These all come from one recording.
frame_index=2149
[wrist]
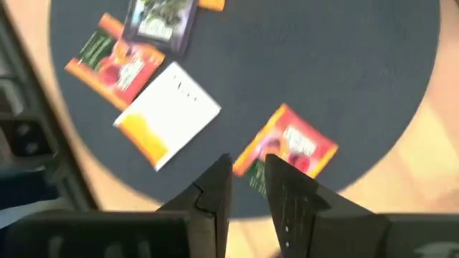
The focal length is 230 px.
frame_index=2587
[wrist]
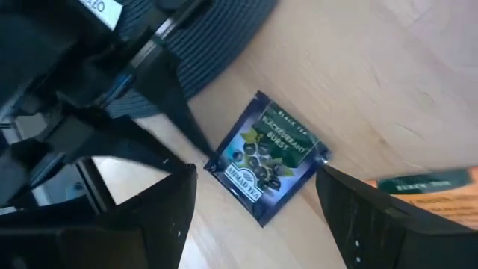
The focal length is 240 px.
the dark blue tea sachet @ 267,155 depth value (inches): 6.2
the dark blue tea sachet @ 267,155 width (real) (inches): 2.7
